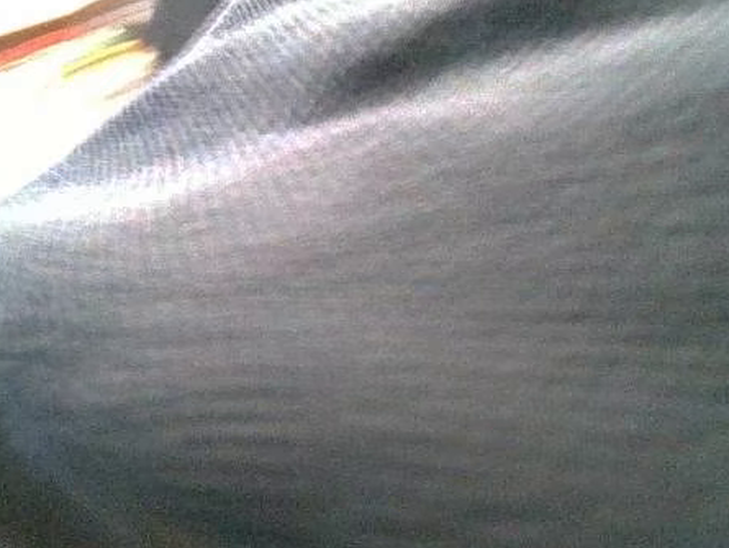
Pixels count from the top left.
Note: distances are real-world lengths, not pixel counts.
range the spot at pixel (x=310, y=260) to the spot at pixel (x=665, y=278) ... 3.1 centimetres
the spot at pixel (x=621, y=140) camera range ... 6.0 centimetres
the spot at pixel (x=380, y=243) depth ... 6.2 centimetres
point-to-point distance the spot at pixel (x=443, y=132)–the spot at pixel (x=241, y=253) ... 2.2 centimetres
